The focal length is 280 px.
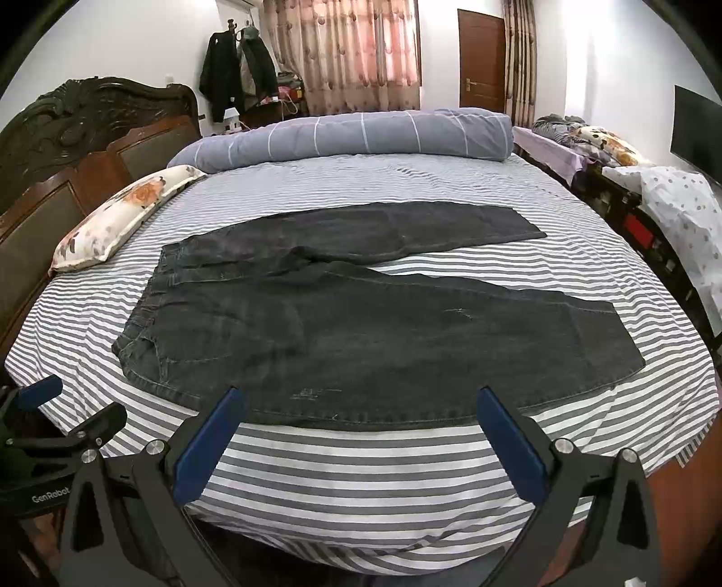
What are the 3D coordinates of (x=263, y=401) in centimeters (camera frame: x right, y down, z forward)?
(-10.3, 10.4, 27.9)

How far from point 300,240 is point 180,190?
0.806 m

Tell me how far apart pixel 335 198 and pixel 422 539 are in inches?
27.43

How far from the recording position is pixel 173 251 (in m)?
0.509

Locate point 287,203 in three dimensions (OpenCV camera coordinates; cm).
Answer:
(-18.1, -26.3, 66.5)

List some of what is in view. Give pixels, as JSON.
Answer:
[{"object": "brown door", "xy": [481, 63]}]

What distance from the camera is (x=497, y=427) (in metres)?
0.090

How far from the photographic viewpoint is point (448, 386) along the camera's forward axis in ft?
0.934

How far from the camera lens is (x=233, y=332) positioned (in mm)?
342

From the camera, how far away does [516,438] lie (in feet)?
0.244

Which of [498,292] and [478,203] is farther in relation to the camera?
[478,203]

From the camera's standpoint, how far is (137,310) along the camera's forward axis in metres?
0.382

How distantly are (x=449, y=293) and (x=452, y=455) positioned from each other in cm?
22.3

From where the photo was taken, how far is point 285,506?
208 mm

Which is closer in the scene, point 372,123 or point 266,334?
point 266,334

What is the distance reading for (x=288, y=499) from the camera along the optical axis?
0.213 m

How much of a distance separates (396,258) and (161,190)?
93.0cm

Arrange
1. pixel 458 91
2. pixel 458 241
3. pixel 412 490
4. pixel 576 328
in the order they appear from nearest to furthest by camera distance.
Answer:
pixel 412 490, pixel 576 328, pixel 458 241, pixel 458 91
